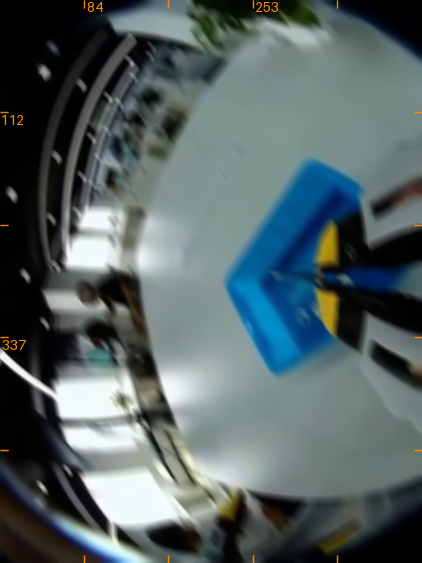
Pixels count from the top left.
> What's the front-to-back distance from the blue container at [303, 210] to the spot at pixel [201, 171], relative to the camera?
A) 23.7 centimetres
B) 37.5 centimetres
A)
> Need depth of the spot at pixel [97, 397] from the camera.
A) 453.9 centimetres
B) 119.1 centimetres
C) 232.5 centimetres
C)
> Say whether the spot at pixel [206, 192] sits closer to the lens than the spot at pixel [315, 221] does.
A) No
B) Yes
A)
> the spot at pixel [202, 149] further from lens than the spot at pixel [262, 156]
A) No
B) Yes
B)
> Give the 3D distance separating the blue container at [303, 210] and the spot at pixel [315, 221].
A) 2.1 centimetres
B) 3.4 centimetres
A)
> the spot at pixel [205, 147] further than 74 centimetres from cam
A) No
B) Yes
A)
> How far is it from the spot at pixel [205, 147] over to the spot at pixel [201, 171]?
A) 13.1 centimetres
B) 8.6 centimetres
B)
